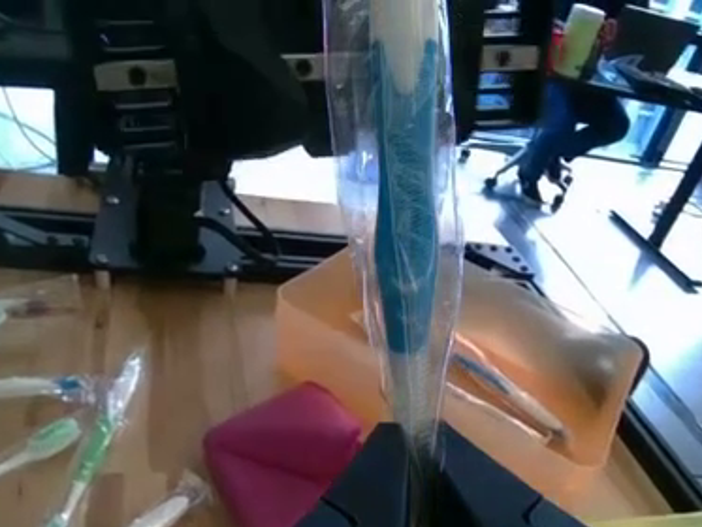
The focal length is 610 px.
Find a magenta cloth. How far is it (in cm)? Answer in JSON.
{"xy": [283, 448], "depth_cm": 38.7}
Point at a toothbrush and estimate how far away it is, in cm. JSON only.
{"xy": [95, 448], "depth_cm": 37.6}
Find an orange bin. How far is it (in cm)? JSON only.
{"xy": [576, 366], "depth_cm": 54.1}
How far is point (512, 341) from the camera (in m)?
0.56
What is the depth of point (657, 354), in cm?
236.0
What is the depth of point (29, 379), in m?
0.41
